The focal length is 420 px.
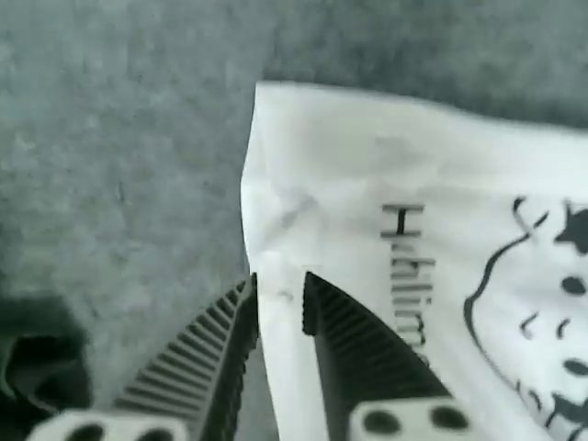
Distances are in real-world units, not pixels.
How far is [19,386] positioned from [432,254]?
0.19 m

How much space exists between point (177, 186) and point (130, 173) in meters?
0.02

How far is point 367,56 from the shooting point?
18.2cm

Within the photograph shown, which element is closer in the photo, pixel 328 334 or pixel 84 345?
pixel 328 334

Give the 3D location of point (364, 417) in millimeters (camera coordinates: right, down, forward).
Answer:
(14, 35, 74)

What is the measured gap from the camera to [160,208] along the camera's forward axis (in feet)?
0.63

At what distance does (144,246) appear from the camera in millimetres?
197

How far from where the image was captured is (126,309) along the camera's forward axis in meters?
0.20

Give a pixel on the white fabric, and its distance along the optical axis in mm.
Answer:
(367, 156), 175 mm

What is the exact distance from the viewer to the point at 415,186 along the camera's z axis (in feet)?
0.58

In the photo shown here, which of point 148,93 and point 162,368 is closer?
point 162,368

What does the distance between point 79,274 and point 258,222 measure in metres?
0.09

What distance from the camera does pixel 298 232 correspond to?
0.18m

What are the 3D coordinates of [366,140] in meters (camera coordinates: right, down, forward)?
(0.033, -0.033, 0.174)

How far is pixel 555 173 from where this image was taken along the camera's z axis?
182 mm

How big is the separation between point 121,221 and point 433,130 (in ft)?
0.47

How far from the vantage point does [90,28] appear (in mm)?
173
